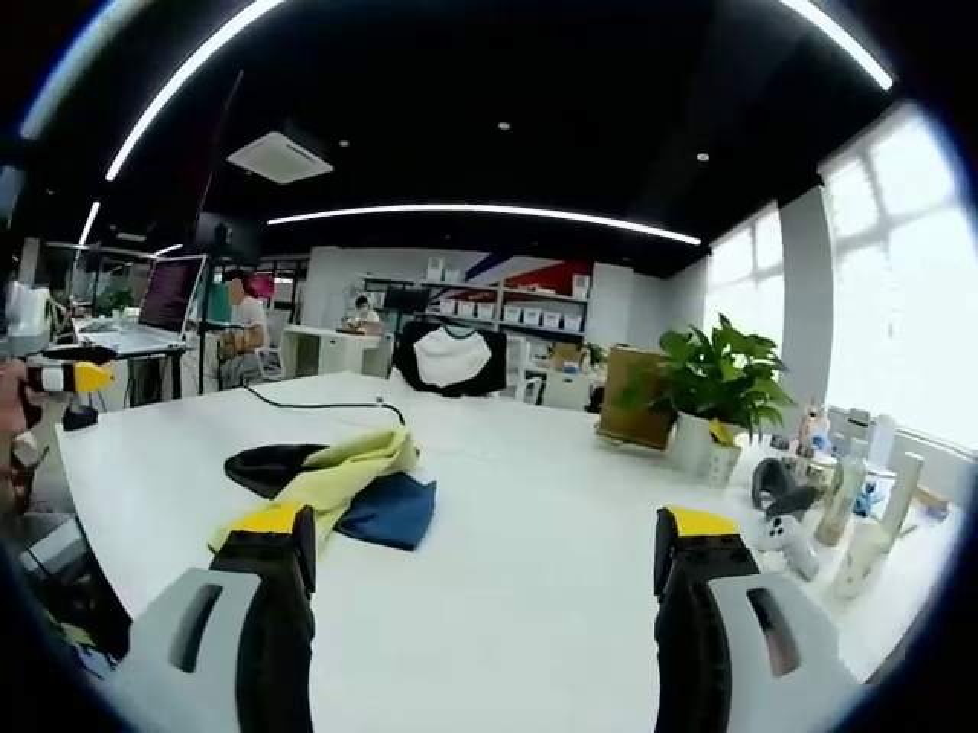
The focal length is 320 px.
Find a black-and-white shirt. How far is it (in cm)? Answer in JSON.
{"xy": [454, 359], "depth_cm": 129.3}
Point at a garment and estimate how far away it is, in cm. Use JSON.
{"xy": [344, 481], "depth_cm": 32.0}
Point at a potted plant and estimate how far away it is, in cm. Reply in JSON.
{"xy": [711, 390], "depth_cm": 55.4}
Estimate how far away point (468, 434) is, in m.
0.730
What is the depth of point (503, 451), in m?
0.650
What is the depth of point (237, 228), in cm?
155.2
